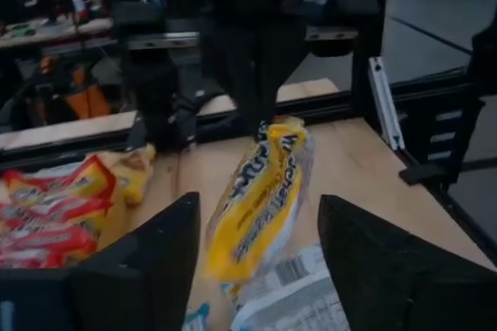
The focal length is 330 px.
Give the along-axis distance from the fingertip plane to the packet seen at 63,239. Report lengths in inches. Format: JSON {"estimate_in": 6.5}
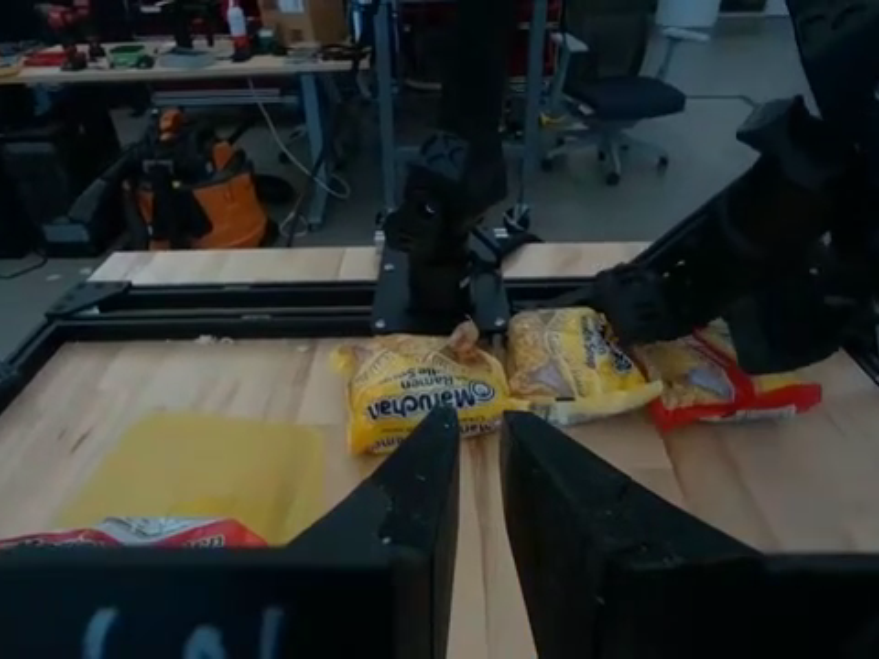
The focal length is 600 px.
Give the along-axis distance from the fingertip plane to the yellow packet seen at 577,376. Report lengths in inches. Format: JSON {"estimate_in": 11.4}
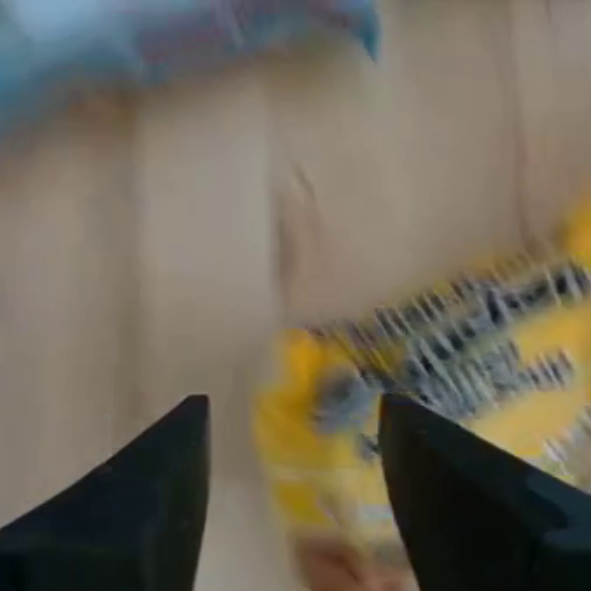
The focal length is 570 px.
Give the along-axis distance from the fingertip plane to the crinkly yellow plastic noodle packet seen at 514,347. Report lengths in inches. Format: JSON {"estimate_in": 1.6}
